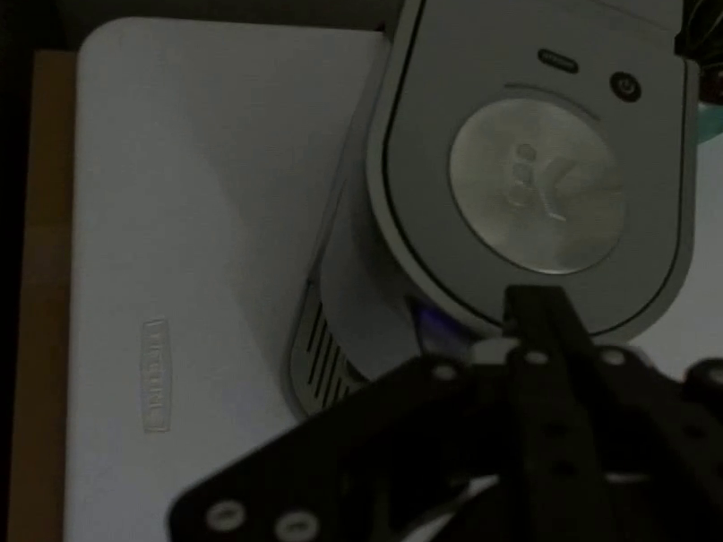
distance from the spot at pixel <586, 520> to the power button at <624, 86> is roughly 19.1 centimetres
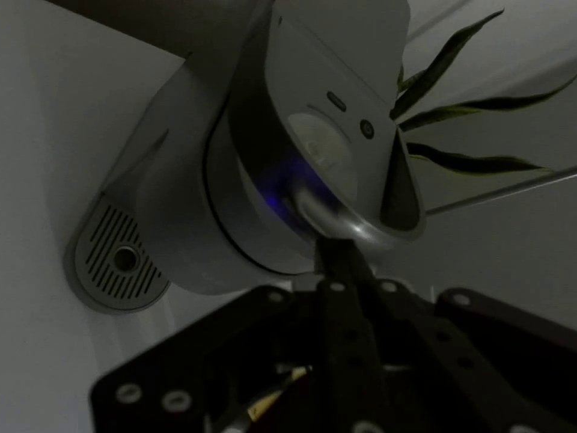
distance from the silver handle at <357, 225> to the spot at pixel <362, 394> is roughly 12.0 centimetres
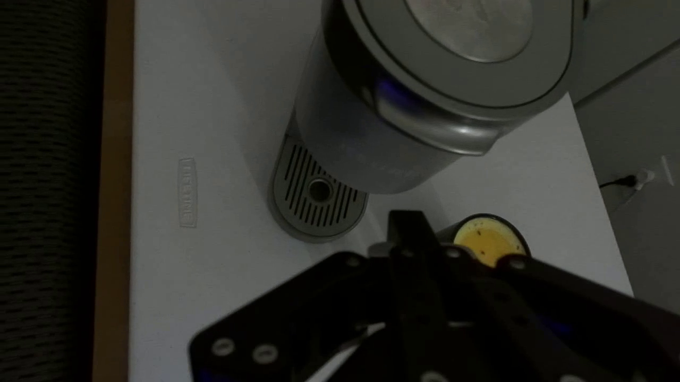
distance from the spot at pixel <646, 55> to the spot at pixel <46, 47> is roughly 101.6 centimetres
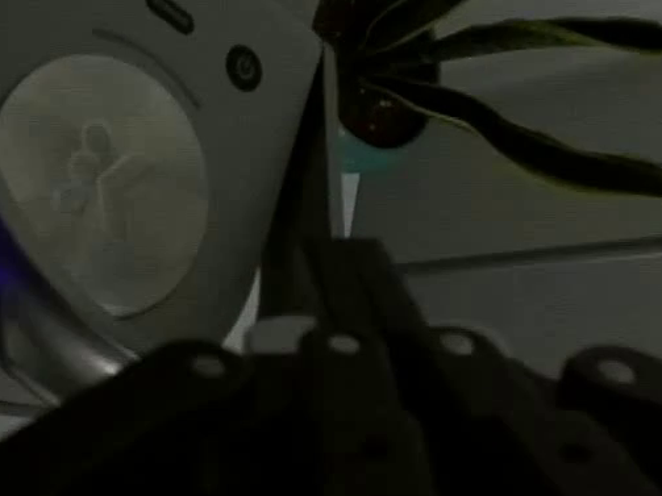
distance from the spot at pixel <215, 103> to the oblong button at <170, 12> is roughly 2.6 centimetres
